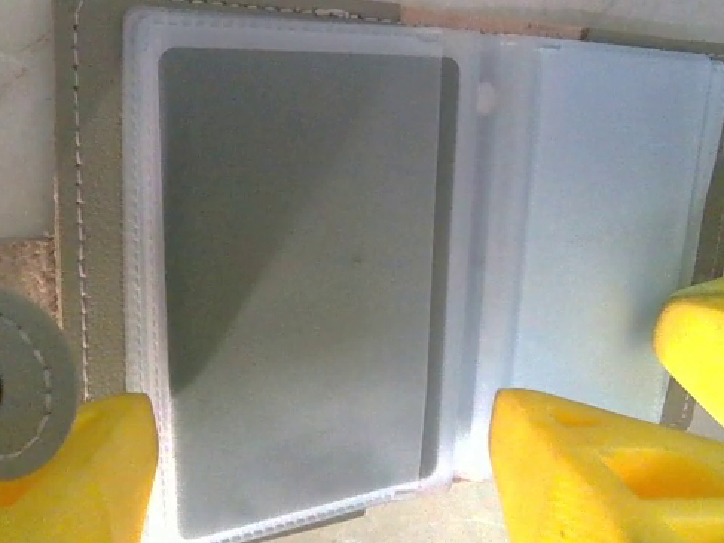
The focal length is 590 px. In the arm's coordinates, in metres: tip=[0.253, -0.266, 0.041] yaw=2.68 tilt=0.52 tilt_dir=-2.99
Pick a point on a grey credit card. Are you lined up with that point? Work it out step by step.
Grey credit card: pixel (295, 290)
Spot straight below the gripper: (290, 386)
Error right in the image ~ 0.001 m
Error up in the image ~ 0.017 m
Image right, in the arm's axes = (cos(yaw), sin(yaw)) = (cos(2.68), sin(2.68)) = (-0.895, 0.445)
Image up, in the arm's axes = (-sin(yaw), cos(yaw)) = (-0.445, -0.895)
Move = error right * image right + error up * image up = 0.001 * (-0.895, 0.445) + 0.017 * (-0.445, -0.895) = (-0.008, -0.015) m
Goal = tip + move = (0.253, -0.266) + (-0.008, -0.015) = (0.245, -0.281) m
Distance to move = sqrt((-0.008)**2 + (-0.015)**2) = 0.017 m
Lined up (within 0.02 m)? 0.017 < 0.02, so yes
